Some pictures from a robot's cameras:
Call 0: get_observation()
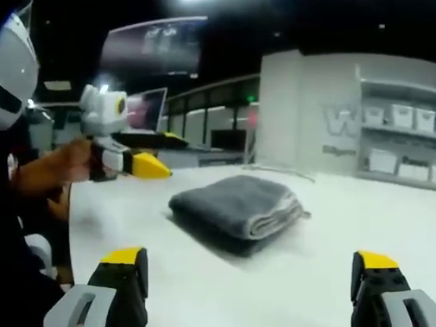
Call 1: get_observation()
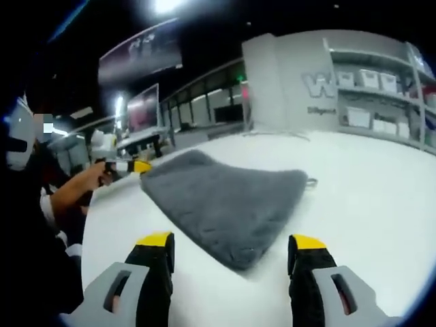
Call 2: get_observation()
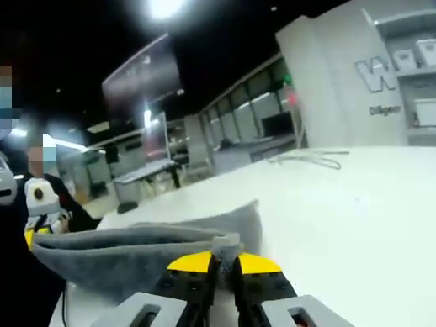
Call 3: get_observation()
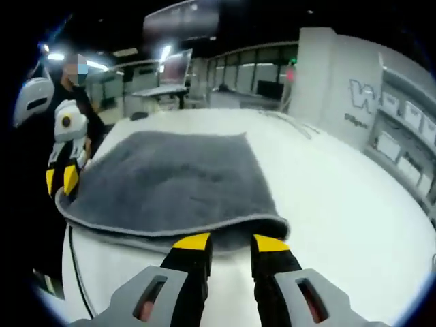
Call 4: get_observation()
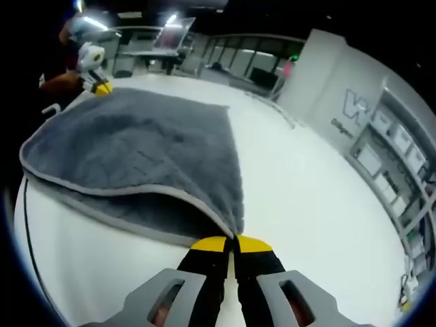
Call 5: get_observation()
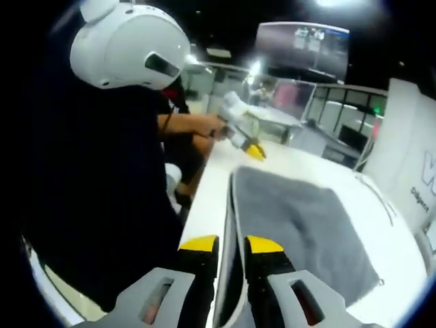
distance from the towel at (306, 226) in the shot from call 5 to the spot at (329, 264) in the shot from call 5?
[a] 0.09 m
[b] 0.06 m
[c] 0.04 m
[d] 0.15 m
[a] 0.09 m
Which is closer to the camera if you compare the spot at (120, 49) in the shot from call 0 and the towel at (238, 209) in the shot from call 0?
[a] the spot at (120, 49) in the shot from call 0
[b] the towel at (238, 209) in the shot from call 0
[b] the towel at (238, 209) in the shot from call 0
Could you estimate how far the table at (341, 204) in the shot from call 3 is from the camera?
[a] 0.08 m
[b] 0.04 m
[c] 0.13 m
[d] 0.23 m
[d] 0.23 m
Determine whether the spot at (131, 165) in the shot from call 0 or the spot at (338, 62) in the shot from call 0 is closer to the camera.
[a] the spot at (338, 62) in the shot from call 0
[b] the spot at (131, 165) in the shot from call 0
[b] the spot at (131, 165) in the shot from call 0
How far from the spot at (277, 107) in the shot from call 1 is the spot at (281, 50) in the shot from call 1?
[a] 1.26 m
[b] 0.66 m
[a] 1.26 m
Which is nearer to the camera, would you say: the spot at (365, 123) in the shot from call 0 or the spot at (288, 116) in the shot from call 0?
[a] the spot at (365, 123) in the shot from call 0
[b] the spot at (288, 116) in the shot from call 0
[a] the spot at (365, 123) in the shot from call 0
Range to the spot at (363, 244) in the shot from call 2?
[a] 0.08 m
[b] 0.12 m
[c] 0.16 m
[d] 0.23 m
[c] 0.16 m
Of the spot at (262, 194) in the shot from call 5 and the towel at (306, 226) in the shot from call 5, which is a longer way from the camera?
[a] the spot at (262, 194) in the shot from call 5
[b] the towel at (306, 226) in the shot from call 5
[a] the spot at (262, 194) in the shot from call 5
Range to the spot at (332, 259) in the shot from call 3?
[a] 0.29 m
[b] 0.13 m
[b] 0.13 m
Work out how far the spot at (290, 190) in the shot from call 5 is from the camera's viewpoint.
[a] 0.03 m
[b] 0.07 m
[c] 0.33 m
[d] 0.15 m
[c] 0.33 m
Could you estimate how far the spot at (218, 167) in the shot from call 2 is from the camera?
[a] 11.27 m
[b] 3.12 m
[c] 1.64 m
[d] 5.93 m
[b] 3.12 m
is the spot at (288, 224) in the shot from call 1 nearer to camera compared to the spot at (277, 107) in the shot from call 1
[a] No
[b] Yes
[b] Yes
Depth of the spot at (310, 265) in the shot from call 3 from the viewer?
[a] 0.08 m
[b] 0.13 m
[b] 0.13 m
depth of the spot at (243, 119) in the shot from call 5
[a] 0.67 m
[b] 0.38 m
[b] 0.38 m
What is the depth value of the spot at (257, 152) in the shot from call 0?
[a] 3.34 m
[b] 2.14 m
[a] 3.34 m
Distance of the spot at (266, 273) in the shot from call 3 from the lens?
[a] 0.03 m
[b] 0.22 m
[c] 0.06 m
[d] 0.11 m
[c] 0.06 m
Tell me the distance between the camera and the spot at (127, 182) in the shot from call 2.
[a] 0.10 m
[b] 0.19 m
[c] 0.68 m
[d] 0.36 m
[c] 0.68 m
